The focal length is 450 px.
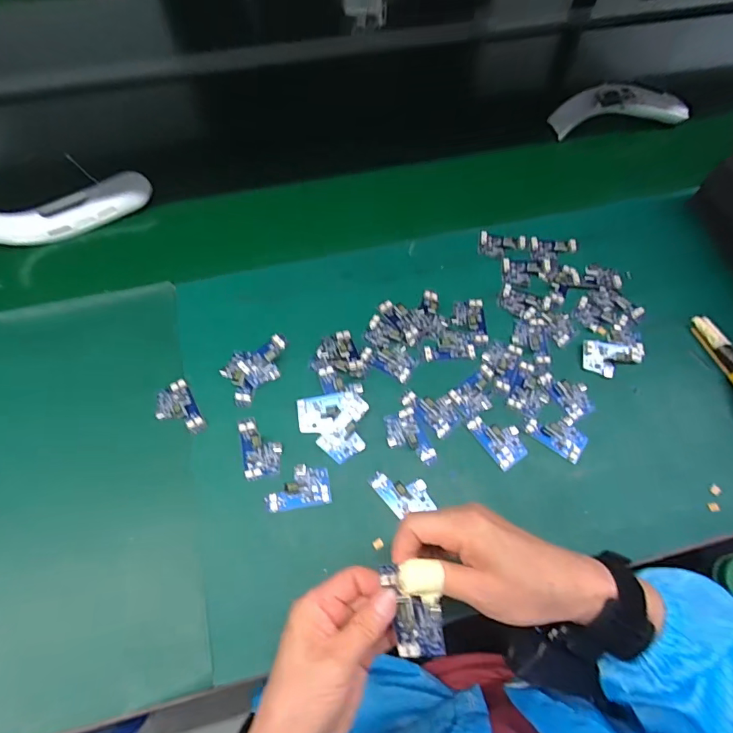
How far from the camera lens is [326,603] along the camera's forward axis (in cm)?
30.7

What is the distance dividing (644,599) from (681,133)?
809 millimetres

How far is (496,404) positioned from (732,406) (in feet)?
0.797

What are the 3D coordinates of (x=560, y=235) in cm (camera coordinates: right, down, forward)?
(23.7, -16.0, 55.3)

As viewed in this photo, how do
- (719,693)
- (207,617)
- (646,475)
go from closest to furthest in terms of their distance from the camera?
(719,693) < (207,617) < (646,475)

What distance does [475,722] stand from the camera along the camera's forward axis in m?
0.301

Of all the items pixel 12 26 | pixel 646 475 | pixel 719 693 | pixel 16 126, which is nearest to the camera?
pixel 719 693

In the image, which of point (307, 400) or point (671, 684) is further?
point (307, 400)

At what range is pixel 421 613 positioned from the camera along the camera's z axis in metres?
0.298

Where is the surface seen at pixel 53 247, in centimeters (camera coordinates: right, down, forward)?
(-39.3, -15.0, 56.7)

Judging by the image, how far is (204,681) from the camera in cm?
34.5

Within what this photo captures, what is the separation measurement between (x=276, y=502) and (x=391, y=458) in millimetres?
112

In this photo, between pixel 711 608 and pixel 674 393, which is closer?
pixel 711 608

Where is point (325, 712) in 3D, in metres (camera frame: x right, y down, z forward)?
(-0.025, 0.206, 0.269)

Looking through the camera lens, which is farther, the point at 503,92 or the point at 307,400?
the point at 503,92

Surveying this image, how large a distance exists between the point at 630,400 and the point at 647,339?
0.076 metres

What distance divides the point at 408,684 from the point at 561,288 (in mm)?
439

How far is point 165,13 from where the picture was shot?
1.617 metres

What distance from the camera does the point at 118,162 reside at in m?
1.640

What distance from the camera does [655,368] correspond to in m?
0.473

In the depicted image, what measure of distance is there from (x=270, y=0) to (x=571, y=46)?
1.136m

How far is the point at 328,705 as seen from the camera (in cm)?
27.0

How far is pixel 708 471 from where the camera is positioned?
16.82 inches
